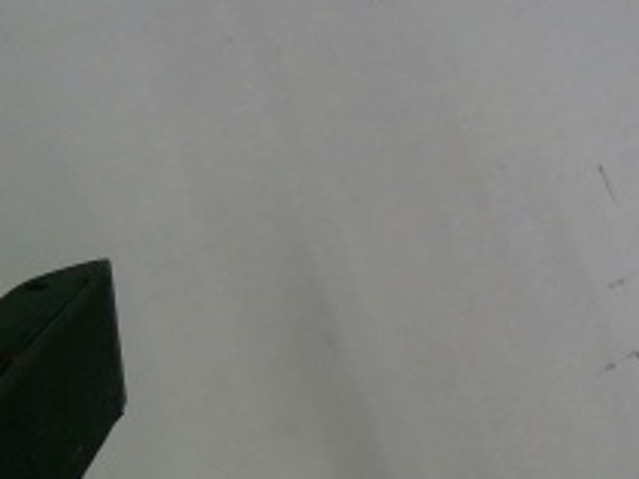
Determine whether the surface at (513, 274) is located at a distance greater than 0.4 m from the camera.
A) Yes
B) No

B) No

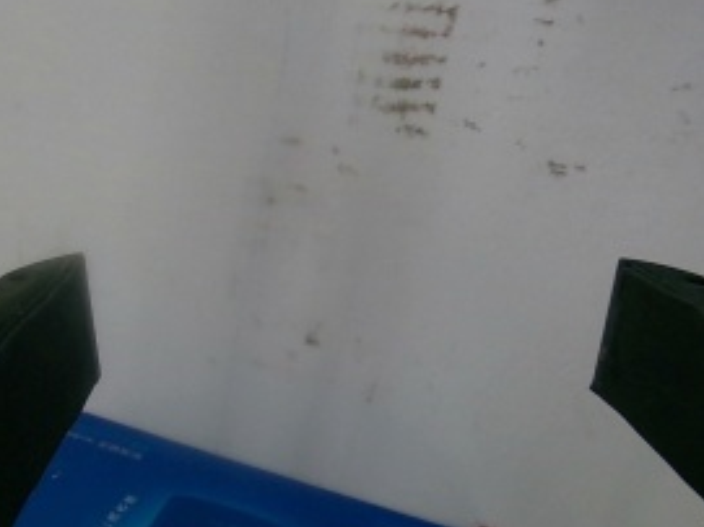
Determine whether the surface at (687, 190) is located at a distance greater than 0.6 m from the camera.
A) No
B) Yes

A) No

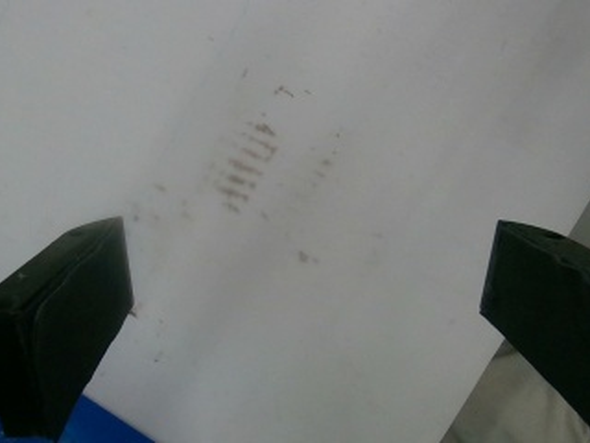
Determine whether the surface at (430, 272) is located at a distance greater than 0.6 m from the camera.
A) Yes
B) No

B) No

